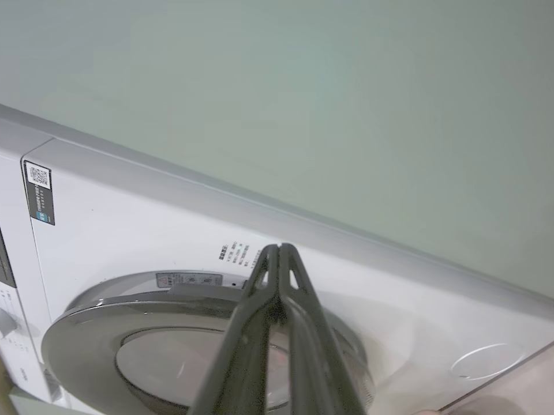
Find out if the spot at column 280, row 65 is farther than 4 in from the camera
(Y/N)
Answer:
Y.
How far does the spot at column 116, row 80 lie from the point of view of this shot?
Answer:
10.0 in.
How far is the spot at column 44, row 198 from the spot at column 116, row 80?
Answer:
6.0 in.
I want to know how far the spot at column 44, row 198 is from the camera.
Answer:
11.6 in.
Is the spot at column 58, row 208 nearer than 9 in to the camera or not? (Y/N)
Answer:
N.
Check whether the distance from the camera to the spot at column 183, row 325 exceeds 33 in. (Y/N)
Answer:
N.
